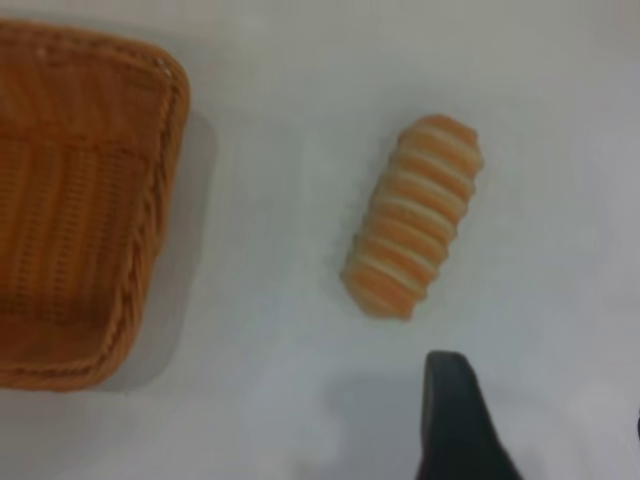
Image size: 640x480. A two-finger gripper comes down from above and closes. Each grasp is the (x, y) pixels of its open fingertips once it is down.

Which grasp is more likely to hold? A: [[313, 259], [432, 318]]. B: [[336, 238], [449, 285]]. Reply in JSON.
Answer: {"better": "B", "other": "off_balance"}

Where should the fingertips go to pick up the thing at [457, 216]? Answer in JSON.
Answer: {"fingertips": [[355, 193], [467, 243]]}

